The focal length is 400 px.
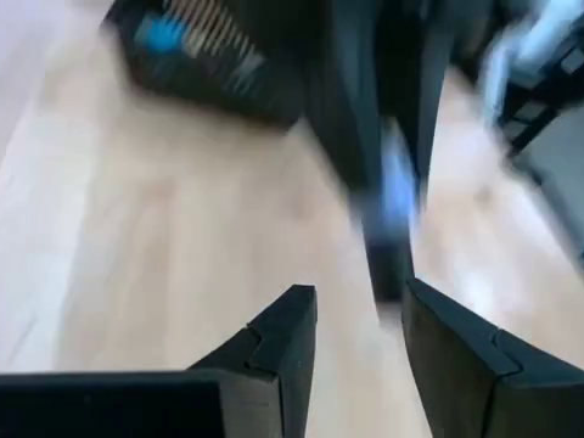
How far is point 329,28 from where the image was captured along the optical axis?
12.0 centimetres

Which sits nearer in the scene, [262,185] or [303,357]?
[303,357]

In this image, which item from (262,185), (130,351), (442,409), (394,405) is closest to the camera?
(442,409)

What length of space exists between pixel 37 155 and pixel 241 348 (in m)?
0.24

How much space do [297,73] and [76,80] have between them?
226mm

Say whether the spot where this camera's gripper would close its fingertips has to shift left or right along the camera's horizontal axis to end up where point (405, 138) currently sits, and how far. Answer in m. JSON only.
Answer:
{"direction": "right", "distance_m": 0.025}

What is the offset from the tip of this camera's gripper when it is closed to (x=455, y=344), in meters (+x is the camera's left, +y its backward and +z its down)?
(-0.012, 0.038, 0.003)

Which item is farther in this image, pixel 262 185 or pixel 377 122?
pixel 262 185

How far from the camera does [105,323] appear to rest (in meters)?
0.20

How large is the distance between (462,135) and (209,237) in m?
0.33

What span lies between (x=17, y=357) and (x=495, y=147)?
47.8 cm

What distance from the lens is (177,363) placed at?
0.652ft

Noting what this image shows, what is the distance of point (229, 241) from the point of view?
254 mm

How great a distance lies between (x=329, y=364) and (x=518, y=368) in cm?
17.6

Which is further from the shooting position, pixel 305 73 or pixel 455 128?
pixel 455 128

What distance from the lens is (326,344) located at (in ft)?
0.75

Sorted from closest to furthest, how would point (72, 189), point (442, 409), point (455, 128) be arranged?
1. point (442, 409)
2. point (72, 189)
3. point (455, 128)

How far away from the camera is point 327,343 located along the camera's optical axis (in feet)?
0.76

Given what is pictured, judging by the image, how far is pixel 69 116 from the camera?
0.28 metres

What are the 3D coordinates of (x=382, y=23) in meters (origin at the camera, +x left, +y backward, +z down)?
(-0.036, -0.155, -0.078)

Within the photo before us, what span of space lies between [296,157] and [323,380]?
0.18m

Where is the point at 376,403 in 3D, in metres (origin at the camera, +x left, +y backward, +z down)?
(-0.048, -0.217, 0.104)

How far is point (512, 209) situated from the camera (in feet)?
1.26

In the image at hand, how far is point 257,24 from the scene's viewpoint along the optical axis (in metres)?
0.13

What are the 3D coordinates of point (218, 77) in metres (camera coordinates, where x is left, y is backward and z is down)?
(0.052, -0.289, -0.102)

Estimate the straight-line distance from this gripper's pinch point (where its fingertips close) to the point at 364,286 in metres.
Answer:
0.16

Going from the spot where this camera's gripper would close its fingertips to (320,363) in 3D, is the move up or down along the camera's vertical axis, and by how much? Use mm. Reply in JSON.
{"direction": "down", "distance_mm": 61}
